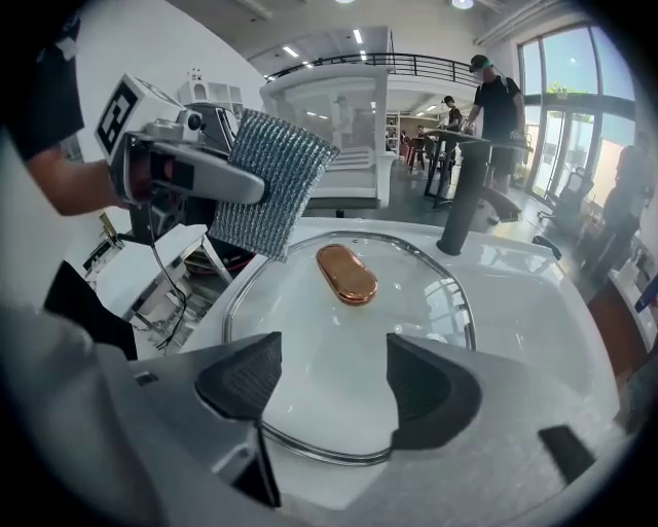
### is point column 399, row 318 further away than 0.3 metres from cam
No

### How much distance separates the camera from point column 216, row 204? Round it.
Roughly 12 centimetres

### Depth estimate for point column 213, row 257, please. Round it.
Roughly 54 centimetres

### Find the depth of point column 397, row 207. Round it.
Roughly 158 centimetres

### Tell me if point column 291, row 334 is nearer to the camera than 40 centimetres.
Yes

